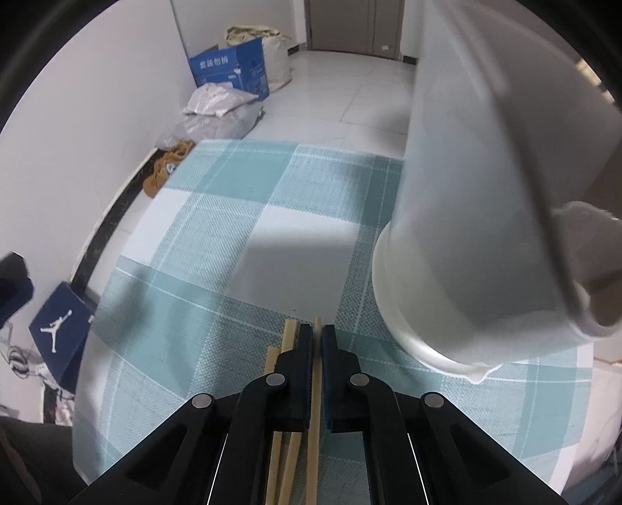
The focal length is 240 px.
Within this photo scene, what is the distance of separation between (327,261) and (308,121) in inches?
38.85

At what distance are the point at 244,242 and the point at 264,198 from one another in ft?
0.127

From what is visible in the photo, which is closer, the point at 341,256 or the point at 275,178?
the point at 341,256

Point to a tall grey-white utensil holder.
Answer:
(467, 252)

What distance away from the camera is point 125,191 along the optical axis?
0.702m

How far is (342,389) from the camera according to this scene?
0.076 metres

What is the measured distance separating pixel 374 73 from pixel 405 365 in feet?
5.957

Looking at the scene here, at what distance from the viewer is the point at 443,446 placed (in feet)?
0.151

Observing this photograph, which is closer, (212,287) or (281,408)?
(281,408)

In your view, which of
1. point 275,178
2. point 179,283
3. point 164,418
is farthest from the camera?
point 275,178

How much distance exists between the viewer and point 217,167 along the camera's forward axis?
0.608ft

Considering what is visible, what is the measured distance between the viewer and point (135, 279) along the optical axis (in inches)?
5.56

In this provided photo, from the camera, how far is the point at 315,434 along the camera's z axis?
0.100 m

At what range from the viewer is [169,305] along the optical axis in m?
0.133

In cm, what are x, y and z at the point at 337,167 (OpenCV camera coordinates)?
(1.5, -8.2, 17.9)

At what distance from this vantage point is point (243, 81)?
80.0 centimetres

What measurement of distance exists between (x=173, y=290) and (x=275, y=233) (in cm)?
7.9

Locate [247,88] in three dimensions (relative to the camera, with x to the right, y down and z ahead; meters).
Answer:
(-0.328, -0.846, 0.846)

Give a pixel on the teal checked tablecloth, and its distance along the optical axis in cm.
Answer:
[241,218], 16.0 cm
